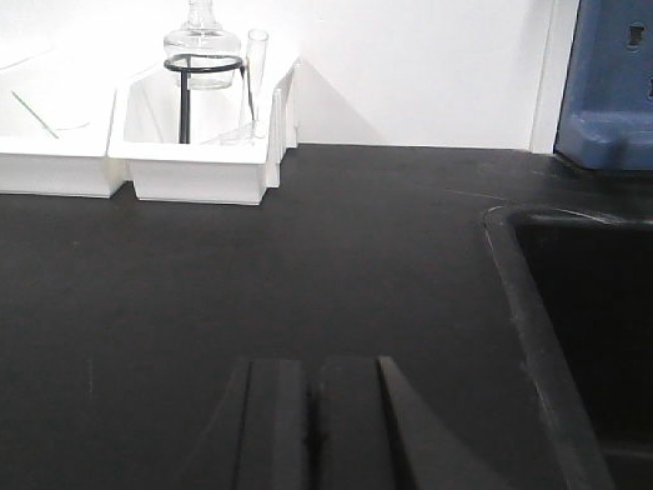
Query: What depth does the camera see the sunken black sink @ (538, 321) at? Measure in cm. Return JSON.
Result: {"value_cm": 45.3}
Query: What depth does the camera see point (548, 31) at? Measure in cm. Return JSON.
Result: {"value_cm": 73.2}
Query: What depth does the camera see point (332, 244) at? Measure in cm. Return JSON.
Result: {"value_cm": 55.7}
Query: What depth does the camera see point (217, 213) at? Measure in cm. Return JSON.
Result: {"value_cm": 61.3}
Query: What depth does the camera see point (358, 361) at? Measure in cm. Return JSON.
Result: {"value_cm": 11.3}
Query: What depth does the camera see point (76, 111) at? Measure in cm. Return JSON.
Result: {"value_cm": 78.5}
